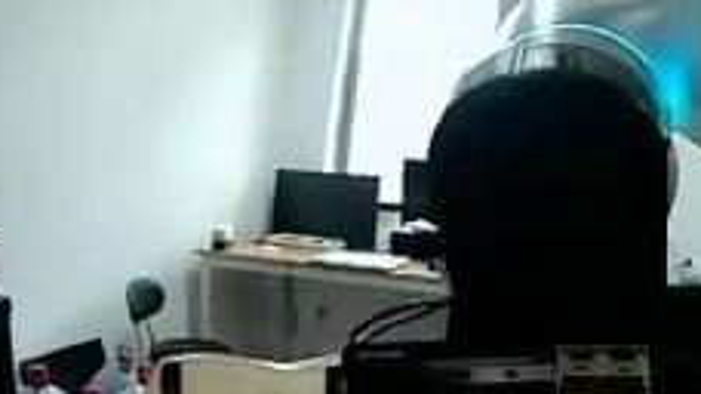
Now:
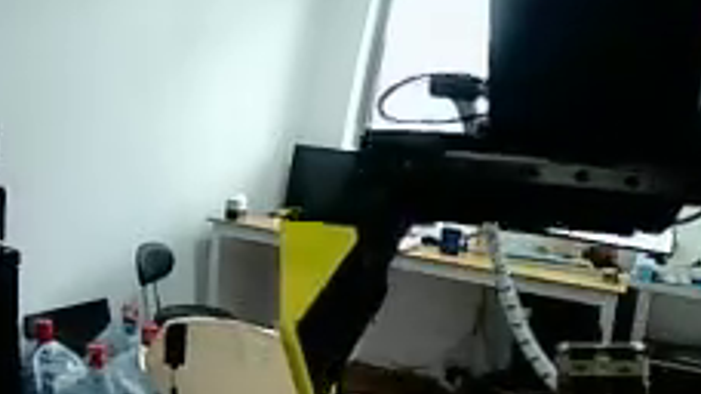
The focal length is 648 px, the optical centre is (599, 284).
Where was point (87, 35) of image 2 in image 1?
[62, 77]
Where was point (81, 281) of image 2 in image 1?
[73, 321]
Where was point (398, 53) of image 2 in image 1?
[373, 70]
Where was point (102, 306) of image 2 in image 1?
[97, 346]
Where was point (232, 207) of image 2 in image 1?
[218, 238]
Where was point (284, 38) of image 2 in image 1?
[258, 65]
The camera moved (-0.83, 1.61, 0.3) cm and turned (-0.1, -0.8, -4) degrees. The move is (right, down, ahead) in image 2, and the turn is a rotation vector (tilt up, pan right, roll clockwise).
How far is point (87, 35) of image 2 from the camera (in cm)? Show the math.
Same point in image 1: (62, 77)
Lens distortion: too large to triangulate
Depth by eye ≈ 156.5 cm
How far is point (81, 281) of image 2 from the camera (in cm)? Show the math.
Same point in image 1: (73, 321)
Lens distortion: too large to triangulate
Depth by eye ≈ 178.4 cm
